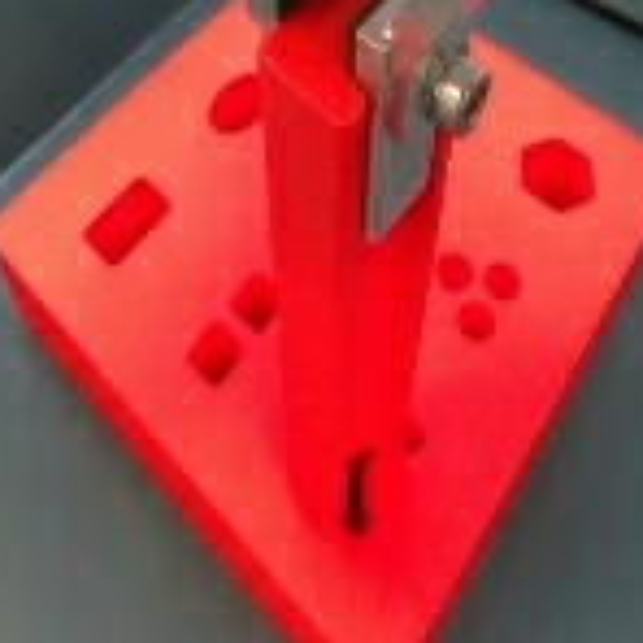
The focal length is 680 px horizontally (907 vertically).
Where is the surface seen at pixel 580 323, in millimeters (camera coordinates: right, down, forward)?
(105, 1, 276)

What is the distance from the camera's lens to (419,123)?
131 mm

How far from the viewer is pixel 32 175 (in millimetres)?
384

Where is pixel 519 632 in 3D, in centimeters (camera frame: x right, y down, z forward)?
(7.9, 9.3, 27.2)

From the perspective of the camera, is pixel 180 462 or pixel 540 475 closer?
pixel 180 462

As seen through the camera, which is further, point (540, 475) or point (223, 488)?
point (540, 475)

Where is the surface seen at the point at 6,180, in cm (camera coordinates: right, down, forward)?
(-18.1, -6.1, 38.3)

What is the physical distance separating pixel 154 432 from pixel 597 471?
0.192 m

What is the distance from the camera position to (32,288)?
285 mm

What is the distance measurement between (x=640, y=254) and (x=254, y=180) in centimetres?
17.9

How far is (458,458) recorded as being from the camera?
25.0cm

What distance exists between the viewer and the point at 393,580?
0.758 ft

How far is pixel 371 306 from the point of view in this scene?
0.165 meters

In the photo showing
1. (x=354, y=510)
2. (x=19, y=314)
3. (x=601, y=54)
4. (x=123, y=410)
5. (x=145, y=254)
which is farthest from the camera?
(x=601, y=54)

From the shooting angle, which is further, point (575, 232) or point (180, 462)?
point (575, 232)

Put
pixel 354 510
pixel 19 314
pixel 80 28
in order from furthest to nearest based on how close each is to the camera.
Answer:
pixel 80 28, pixel 19 314, pixel 354 510

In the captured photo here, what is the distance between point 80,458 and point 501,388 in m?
0.186

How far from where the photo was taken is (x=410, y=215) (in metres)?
0.154

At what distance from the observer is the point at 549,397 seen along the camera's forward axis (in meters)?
0.261

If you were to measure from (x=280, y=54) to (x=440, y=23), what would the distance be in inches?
1.26

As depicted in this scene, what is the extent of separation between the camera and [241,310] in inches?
11.31

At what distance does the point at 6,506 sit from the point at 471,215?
0.227 meters

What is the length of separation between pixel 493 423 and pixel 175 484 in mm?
126
